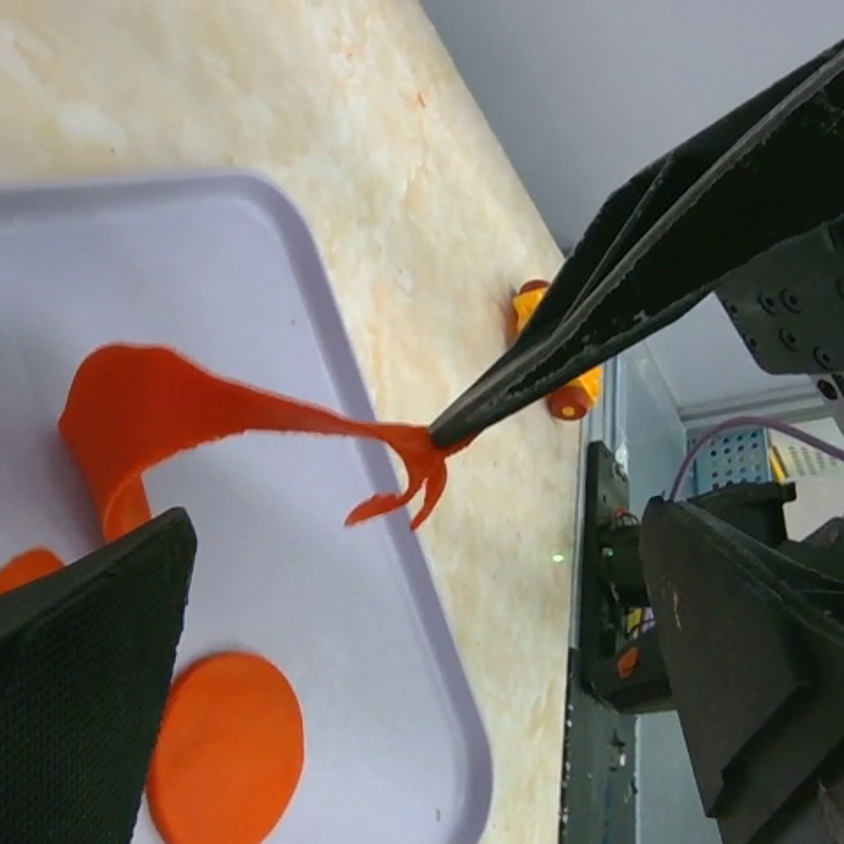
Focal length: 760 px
### If you stood in front of the camera facing into its lens, which hand would be on the side of the yellow toy located at (568, 412): left or right?
Options: left | right
left

### If the wrist turned the camera away from the yellow toy located at (568, 412), would it be turning left or right?
Options: left | right
left

